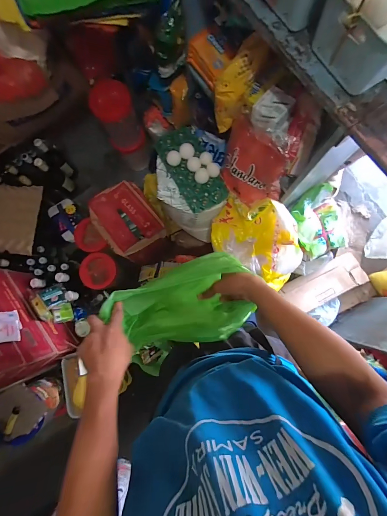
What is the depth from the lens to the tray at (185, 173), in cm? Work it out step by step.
Edges: (174, 129), (215, 206)
Physical size across the view ≈ 29.0 cm
Apparent size = √((215 − 174)² + (206 − 129)²) = 87 px
Focal length ≈ 260 px
Depth = focal length × physical size ÷ apparent size = 260 × 29.0 ÷ 87 = 86.7 cm
